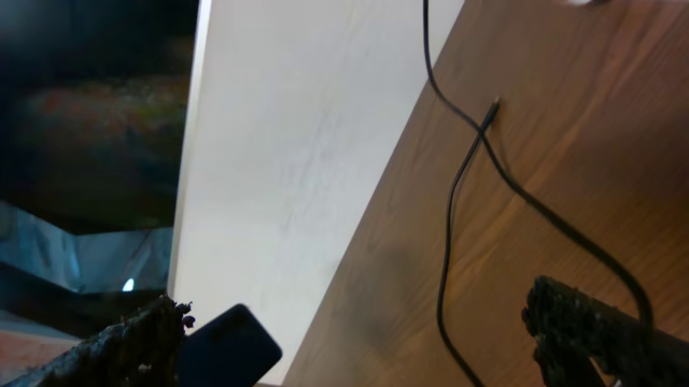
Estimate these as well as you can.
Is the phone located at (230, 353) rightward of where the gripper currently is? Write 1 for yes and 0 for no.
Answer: 0
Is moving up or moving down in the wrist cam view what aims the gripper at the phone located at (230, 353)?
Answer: down
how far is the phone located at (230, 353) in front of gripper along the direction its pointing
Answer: 7.2 in
